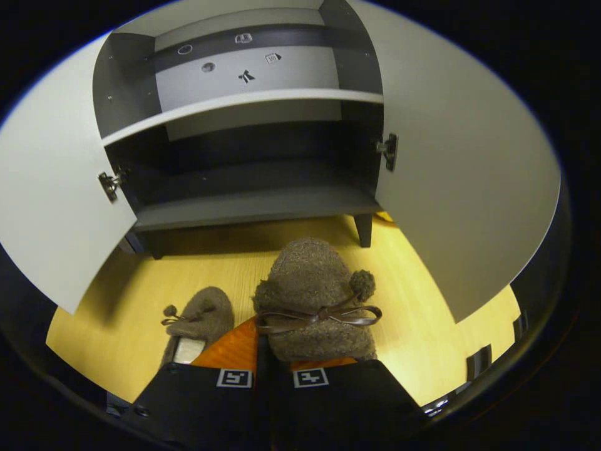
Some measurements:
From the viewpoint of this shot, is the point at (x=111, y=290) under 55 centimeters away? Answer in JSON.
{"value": true}

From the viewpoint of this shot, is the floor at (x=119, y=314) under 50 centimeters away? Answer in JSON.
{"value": true}

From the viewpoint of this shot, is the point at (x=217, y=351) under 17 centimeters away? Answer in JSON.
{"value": true}

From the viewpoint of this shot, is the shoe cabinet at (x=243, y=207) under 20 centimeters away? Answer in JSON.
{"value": false}

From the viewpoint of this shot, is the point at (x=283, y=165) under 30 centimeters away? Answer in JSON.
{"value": false}

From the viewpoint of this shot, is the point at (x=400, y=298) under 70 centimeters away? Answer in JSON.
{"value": true}

